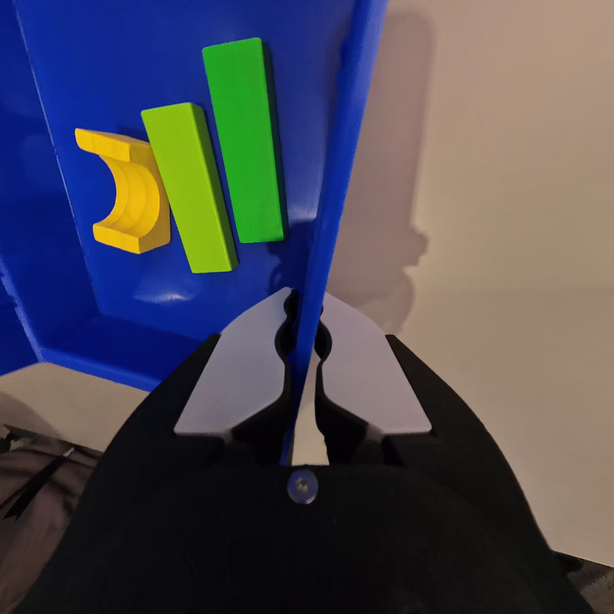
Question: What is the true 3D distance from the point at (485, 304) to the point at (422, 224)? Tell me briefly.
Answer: 6.7 centimeters

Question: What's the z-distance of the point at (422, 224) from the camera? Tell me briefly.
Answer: About 15.2 centimeters.

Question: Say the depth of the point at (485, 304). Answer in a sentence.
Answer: Its depth is about 16.5 centimeters.

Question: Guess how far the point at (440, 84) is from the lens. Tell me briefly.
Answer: Somewhere near 12.3 centimeters.

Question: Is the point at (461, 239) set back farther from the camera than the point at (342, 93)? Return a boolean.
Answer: true

